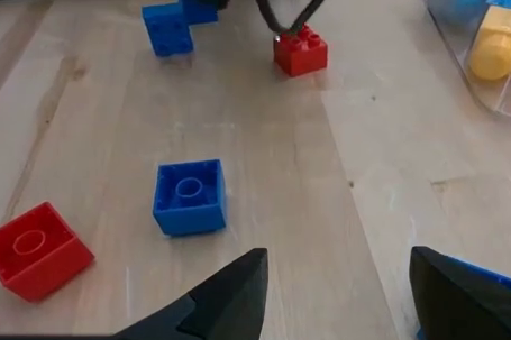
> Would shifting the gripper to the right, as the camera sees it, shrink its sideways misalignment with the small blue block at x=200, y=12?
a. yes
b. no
b
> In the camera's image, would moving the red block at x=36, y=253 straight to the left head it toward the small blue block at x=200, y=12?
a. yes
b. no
b
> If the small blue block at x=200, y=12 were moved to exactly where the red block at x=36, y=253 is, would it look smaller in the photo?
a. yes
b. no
b
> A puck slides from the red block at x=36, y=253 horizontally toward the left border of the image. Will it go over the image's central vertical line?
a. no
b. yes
a
